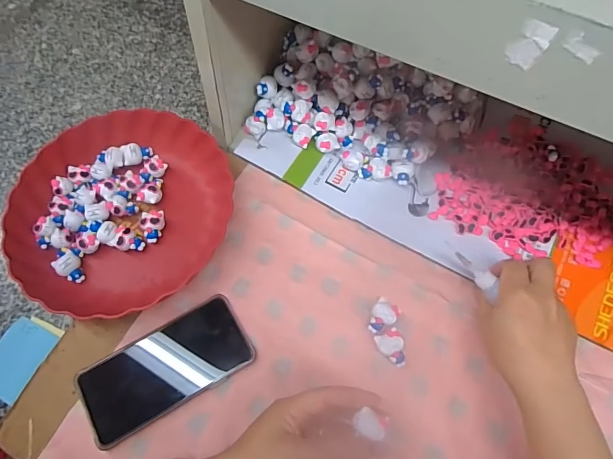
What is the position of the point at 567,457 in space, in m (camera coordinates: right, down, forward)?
(0.190, 0.169, 0.314)

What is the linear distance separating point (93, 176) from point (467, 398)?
0.469 metres

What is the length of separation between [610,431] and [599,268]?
6.20 inches

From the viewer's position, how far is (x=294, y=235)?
462mm

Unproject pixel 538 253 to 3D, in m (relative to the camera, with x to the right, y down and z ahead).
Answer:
(0.247, 0.026, 0.457)

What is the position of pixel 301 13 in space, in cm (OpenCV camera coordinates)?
(-0.4, -14.2, 26.6)

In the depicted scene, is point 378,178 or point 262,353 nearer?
point 262,353

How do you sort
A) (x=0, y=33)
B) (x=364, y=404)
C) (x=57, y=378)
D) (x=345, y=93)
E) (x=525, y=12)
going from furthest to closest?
(x=0, y=33), (x=345, y=93), (x=57, y=378), (x=364, y=404), (x=525, y=12)

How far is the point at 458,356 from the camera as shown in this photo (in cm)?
41.3

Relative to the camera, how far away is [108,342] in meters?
0.391

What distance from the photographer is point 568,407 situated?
325 millimetres

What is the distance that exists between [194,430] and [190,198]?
249 millimetres

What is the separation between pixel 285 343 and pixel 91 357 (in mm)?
195

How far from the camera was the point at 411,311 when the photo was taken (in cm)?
42.9

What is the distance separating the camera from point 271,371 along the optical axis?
1.282 ft

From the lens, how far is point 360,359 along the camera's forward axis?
41.0cm

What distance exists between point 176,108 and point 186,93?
27mm

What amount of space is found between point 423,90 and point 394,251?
205 mm

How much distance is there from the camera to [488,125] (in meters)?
0.518

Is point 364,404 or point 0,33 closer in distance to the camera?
point 364,404

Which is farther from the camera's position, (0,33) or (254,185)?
(0,33)

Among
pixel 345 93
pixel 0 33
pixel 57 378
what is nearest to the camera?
pixel 57 378

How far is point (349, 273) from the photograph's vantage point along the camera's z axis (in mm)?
449
